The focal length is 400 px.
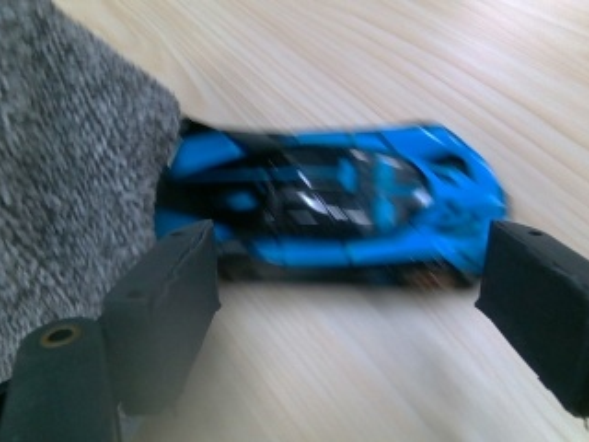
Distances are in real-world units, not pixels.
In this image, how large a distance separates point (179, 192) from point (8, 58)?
0.068 metres

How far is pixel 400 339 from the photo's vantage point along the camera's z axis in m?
0.148

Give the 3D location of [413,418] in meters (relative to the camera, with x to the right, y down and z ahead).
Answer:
(0.041, 0.068, 0.134)

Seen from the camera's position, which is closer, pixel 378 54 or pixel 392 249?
pixel 392 249

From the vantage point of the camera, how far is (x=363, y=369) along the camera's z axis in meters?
0.145

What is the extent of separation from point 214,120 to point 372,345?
0.145m

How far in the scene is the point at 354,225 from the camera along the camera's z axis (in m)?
0.143

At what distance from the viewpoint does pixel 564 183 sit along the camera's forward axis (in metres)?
0.165

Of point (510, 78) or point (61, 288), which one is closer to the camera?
point (61, 288)

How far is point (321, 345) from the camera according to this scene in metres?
0.152

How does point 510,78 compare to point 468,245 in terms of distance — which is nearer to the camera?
point 468,245

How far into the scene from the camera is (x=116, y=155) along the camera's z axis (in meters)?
0.146

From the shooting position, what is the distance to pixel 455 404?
0.134m

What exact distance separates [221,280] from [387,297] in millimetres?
70

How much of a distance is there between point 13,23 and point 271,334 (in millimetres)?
132

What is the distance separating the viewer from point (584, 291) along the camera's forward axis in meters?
0.065

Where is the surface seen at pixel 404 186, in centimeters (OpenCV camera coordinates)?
(4.1, -1.3, 14.8)

